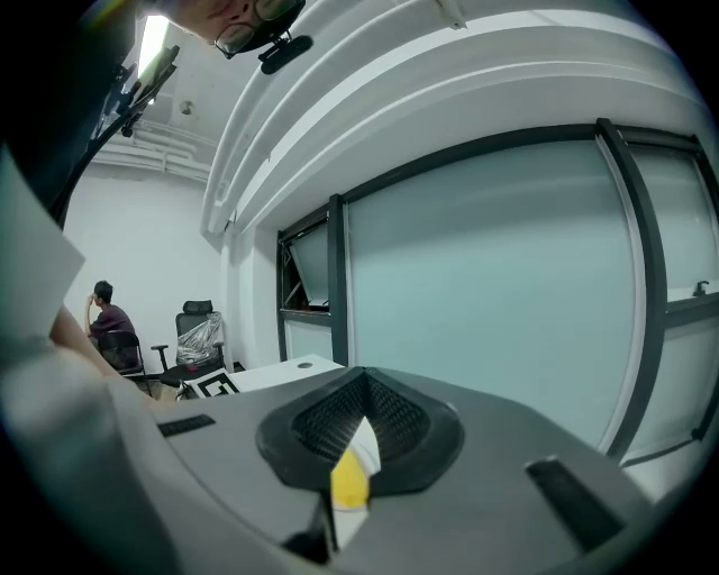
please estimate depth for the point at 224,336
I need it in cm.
165.4 cm

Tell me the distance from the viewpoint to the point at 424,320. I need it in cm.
80.0 cm

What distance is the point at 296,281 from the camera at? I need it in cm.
167.8 cm

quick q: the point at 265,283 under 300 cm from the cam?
yes

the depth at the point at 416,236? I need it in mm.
829 mm

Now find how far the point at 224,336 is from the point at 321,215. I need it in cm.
180.8 cm

